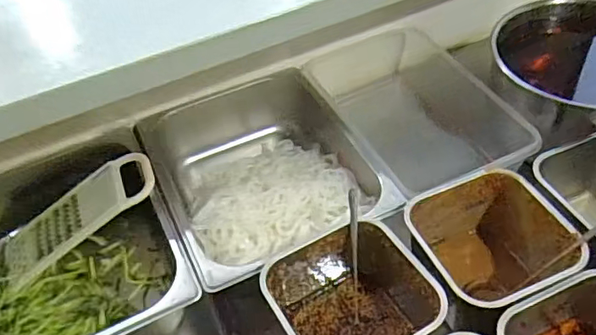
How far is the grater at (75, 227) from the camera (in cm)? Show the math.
Endpoints: (0, 278), (152, 168)
Real size ~ 24.9 cm
Size in the image = sqrt((152 - 0)**2 + (278 - 168)**2) = 188 px
Focal length ~ 530 px
Depth = focal length * real size / size in the image = 530 * 24.9 / 188 = 70.2 cm
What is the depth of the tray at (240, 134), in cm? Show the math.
Endpoints: (200, 282), (400, 191)
Real size ~ 30.7 cm
Size in the image = sqrt((400 - 200)**2 + (282 - 191)**2) = 220 px
Depth = focal length * real size / size in the image = 530 * 30.7 / 220 = 74.0 cm
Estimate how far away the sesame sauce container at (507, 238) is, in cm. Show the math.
Endpoints: (432, 263), (554, 206)
Real size ~ 15.9 cm
Size in the image = sqrt((554 - 432)**2 + (263 - 206)**2) = 135 px
Depth = focal length * real size / size in the image = 530 * 15.9 / 135 = 62.4 cm
